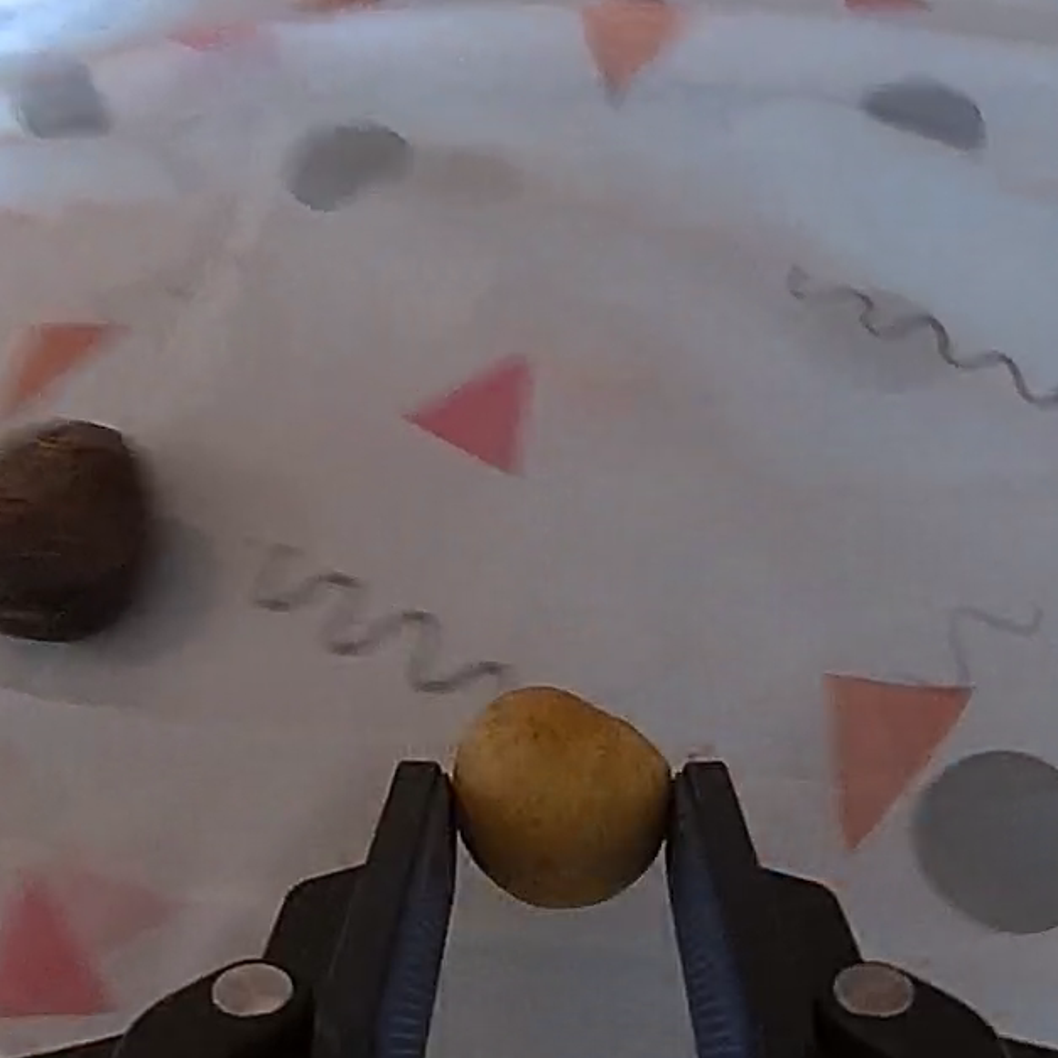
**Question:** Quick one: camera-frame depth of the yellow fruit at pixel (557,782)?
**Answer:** Depth: 112 mm.

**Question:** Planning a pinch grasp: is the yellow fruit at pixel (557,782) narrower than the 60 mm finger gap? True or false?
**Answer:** true

